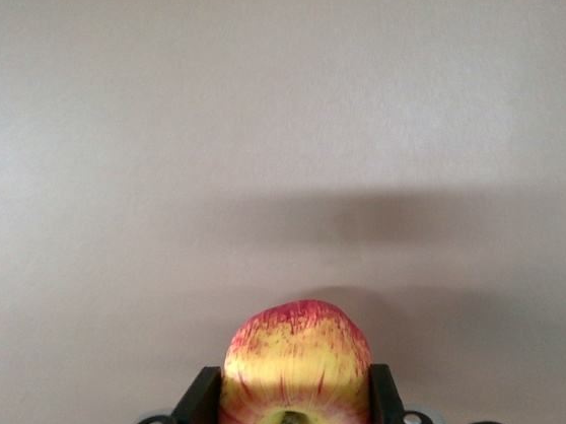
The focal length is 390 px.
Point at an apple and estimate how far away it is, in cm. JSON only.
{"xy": [293, 406], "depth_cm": 13.9}
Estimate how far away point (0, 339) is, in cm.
27.0
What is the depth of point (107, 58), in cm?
22.2
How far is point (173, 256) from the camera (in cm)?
23.7
